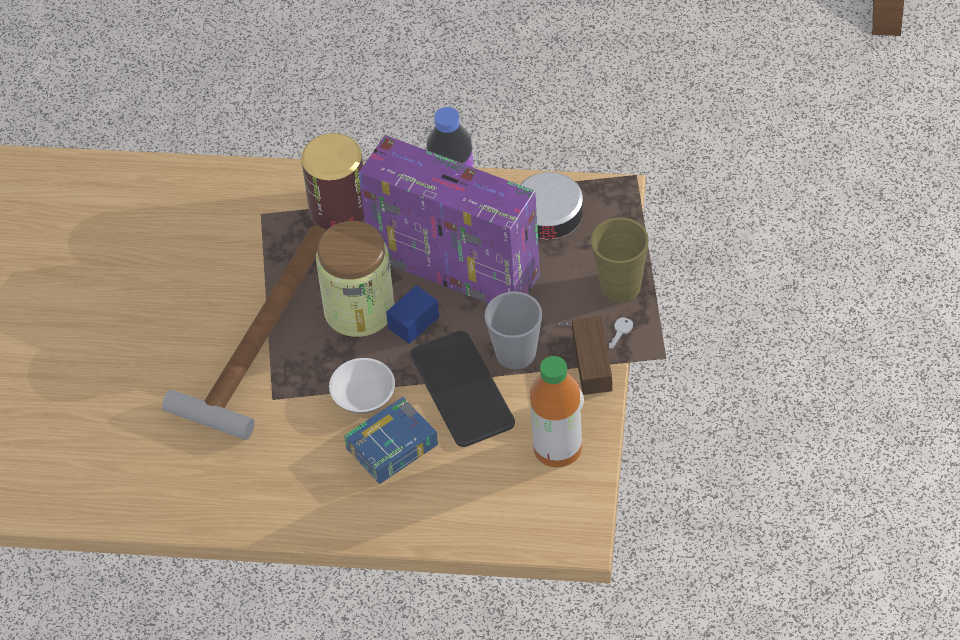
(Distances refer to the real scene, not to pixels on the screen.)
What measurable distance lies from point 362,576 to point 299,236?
0.832 m

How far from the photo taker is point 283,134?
192.27 inches

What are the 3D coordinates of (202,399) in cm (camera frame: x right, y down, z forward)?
(-33.2, 9.5, 355.3)

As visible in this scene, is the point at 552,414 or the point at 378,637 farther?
the point at 378,637

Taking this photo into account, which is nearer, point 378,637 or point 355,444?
point 355,444

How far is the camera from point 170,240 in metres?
3.700

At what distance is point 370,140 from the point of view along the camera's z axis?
4.867m

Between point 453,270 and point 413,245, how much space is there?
0.057 metres

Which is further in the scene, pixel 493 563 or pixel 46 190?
pixel 46 190

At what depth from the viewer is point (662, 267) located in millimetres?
4682

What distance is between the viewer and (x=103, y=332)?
362.0cm

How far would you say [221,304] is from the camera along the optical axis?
3.637 m

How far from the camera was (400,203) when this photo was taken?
11.620ft

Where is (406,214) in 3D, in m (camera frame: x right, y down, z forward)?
(-0.088, -0.126, 3.554)

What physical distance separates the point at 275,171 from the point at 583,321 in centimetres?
47.3

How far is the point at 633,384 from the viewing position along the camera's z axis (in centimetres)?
455.0

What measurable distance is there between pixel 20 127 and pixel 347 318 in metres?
1.520
